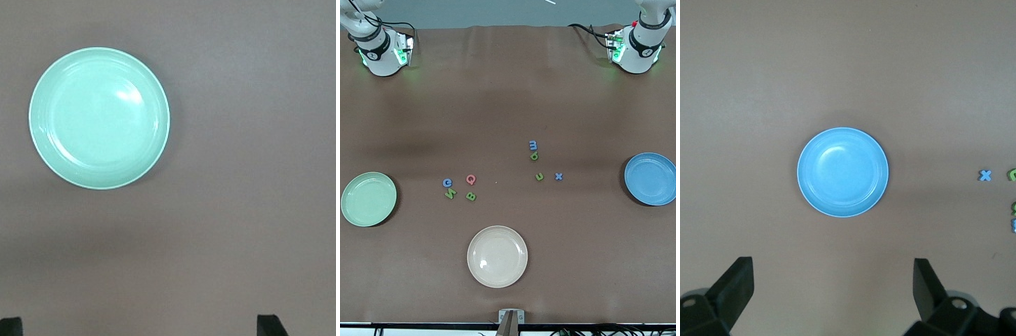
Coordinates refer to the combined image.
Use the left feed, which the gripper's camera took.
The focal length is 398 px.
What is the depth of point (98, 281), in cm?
62.2
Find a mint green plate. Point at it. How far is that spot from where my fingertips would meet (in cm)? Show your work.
Where the fingertips would meet: at (140, 323), depth: about 16.4 cm
Mint green plate: at (100, 117), depth: about 57.8 cm
Forward = object depth - fingertip depth = 57.8 - 16.4 = 41.4 cm
Right of the fingertips: about -8.4 cm
Down from the fingertips: about -15.0 cm
Distance = sqrt(forward^2 + right^2 + down^2) = sqrt(41.4^2 + (-8.4)^2 + (-15.0)^2) = 44.8 cm
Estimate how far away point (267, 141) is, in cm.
59.1
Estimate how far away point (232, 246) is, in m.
0.616
